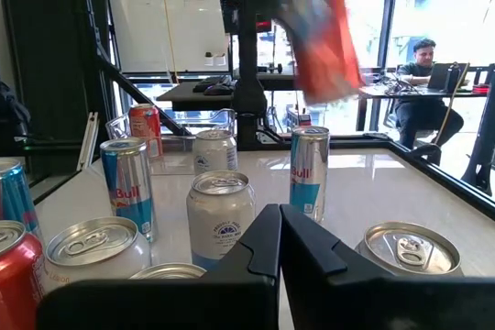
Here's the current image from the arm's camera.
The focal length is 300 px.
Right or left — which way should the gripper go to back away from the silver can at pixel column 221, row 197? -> Right
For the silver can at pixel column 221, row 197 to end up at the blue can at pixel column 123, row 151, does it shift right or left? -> Left
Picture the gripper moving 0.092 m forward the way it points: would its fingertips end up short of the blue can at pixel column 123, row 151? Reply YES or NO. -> YES
